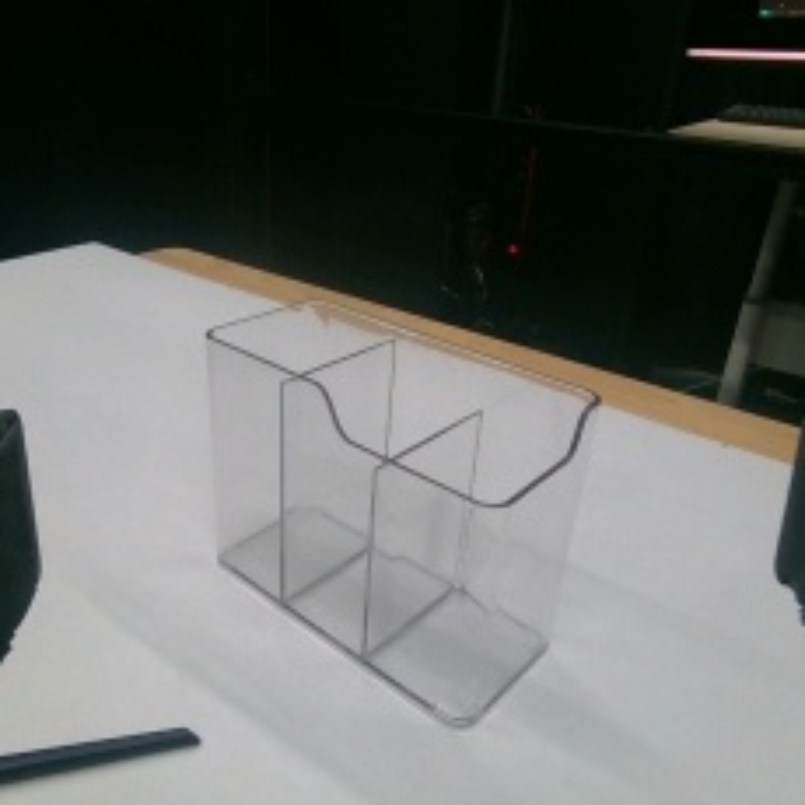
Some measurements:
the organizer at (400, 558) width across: 13 cm
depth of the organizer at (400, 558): 24 cm
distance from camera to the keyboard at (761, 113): 135 cm
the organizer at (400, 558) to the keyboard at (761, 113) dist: 145 cm
